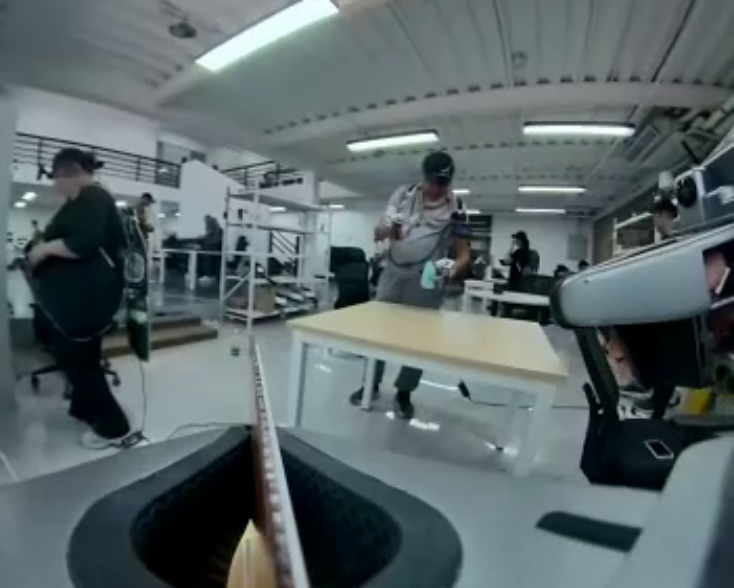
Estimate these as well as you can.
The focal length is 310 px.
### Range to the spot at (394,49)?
8.1ft.

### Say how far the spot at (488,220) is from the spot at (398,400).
18.5ft.

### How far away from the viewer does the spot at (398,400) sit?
7.6ft.

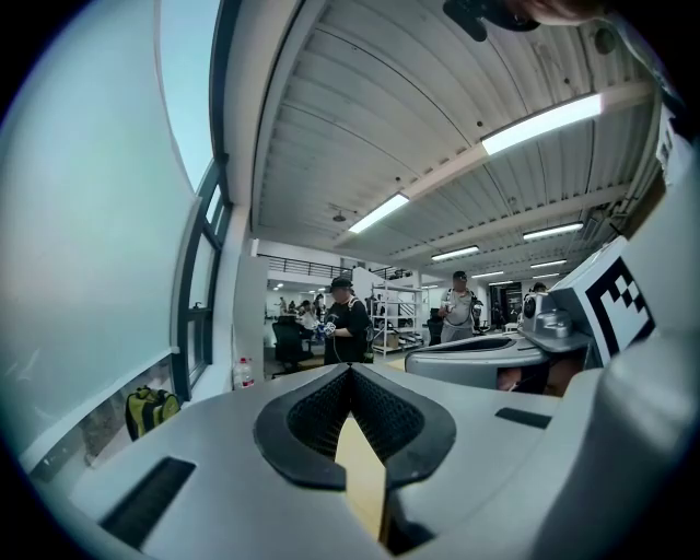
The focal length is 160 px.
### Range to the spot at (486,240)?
10.3ft.

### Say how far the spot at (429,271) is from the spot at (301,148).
15.8ft.

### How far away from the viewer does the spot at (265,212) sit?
9.1ft.

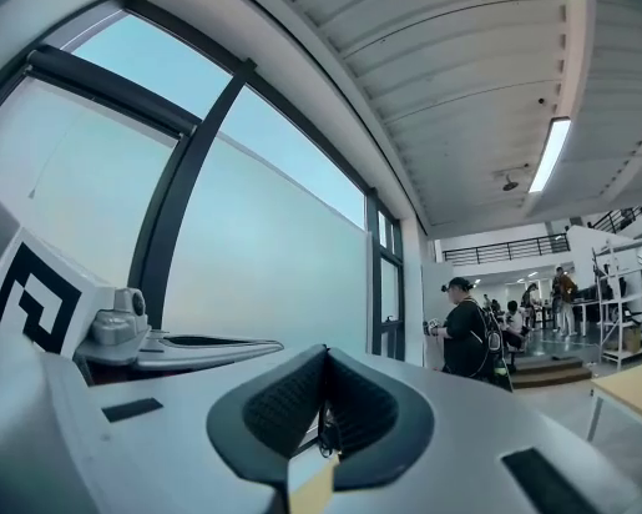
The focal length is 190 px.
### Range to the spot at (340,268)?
4.8ft.

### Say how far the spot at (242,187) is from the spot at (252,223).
0.6ft.

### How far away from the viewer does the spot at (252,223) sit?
2.9ft.

